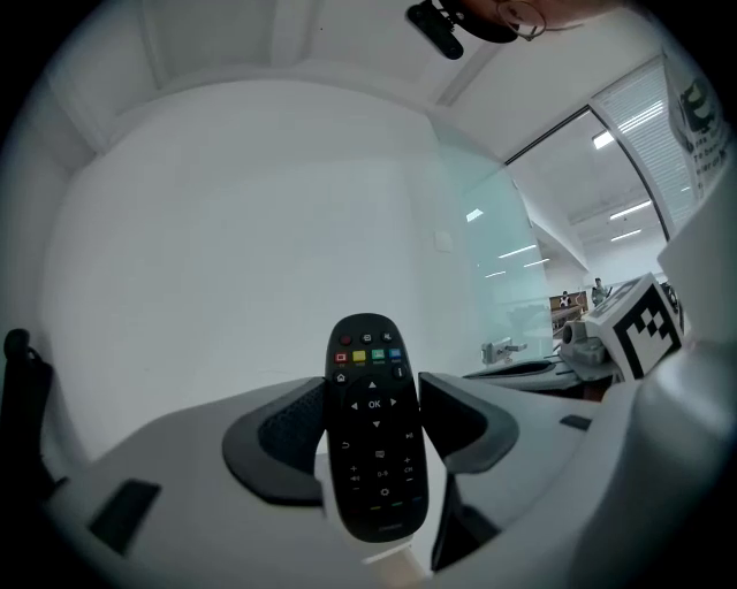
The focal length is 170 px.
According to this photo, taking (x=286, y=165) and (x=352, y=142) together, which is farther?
(x=352, y=142)

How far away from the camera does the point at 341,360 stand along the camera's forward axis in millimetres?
105

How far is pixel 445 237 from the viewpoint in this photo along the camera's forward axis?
68.6 centimetres

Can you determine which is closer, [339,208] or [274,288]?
[274,288]

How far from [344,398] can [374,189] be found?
0.697 m

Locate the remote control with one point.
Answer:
[375,442]

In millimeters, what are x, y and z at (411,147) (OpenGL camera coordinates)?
(216, 760, -734)

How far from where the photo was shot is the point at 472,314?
26.48 inches

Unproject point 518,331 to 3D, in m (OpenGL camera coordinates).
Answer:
(0.801, -0.206, -0.758)

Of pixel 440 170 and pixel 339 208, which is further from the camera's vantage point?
pixel 440 170

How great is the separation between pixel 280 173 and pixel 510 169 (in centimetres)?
172.7

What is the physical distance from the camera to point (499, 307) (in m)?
0.720

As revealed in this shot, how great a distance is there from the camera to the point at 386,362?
104 millimetres

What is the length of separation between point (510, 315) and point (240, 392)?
3.762 feet

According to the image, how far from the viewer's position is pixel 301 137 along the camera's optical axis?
0.544m

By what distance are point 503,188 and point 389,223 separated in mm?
1046

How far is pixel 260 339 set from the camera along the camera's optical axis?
0.416 meters

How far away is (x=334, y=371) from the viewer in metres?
0.103
